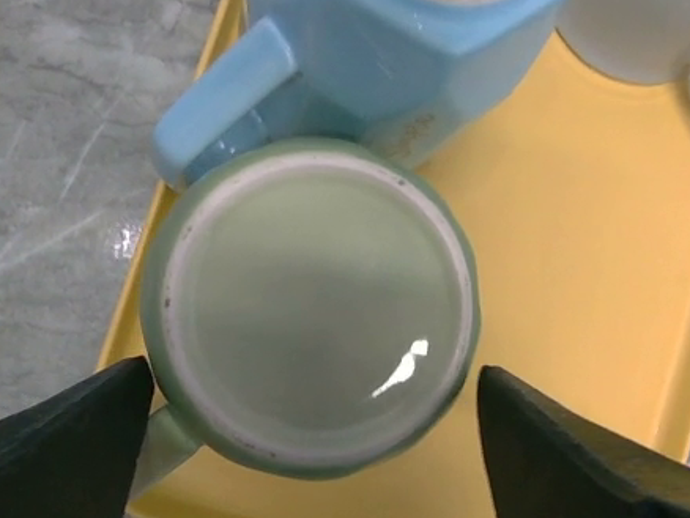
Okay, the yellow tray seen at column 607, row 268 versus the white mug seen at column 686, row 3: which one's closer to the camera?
the white mug
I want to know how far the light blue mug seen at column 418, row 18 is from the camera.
around 12.2 centimeters
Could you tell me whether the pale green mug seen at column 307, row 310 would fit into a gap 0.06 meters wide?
no
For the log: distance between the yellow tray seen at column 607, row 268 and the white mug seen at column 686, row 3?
around 9.6 centimeters
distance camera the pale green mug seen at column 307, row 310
around 13.6 centimeters
